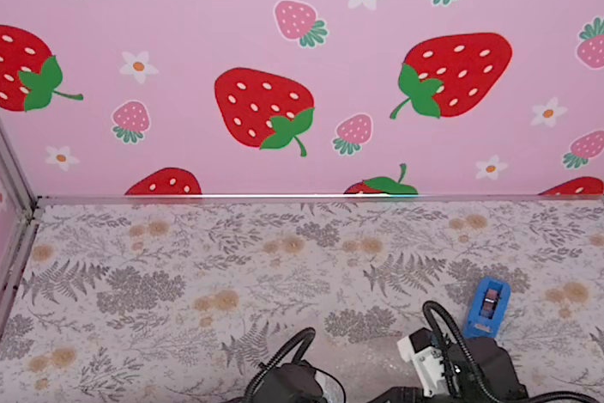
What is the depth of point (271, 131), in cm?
115.9
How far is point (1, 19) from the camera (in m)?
1.00
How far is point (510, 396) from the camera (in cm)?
70.3
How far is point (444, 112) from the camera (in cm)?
113.3
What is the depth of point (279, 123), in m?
1.15
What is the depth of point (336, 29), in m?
1.00
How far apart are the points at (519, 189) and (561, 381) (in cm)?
44.1
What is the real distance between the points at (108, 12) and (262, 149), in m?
0.35
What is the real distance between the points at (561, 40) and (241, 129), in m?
0.56
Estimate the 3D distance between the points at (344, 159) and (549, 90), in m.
0.38
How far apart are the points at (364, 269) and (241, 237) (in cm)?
23.9
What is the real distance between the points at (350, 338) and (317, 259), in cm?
17.5
